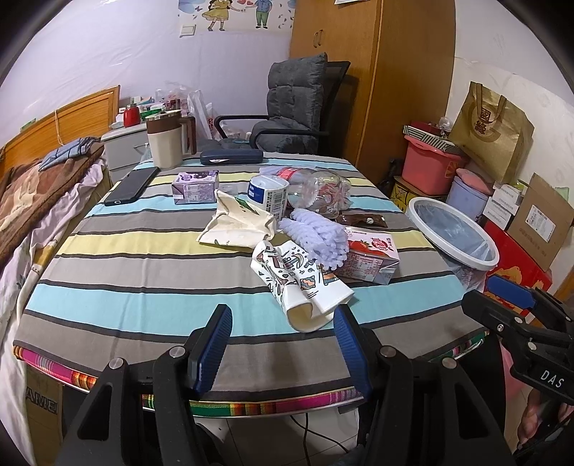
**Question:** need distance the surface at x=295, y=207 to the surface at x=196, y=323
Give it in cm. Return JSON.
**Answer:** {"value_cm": 18.3}

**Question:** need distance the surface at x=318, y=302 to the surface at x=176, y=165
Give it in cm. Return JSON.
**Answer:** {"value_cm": 44.6}

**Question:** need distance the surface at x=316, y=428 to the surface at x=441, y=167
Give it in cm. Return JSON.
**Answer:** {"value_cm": 99.1}

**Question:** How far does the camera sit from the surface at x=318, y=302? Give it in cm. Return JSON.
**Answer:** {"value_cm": 18.6}

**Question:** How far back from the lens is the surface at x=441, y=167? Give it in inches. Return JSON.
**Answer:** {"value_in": 25.9}

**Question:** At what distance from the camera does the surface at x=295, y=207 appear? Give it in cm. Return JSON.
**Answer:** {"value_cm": 27.7}

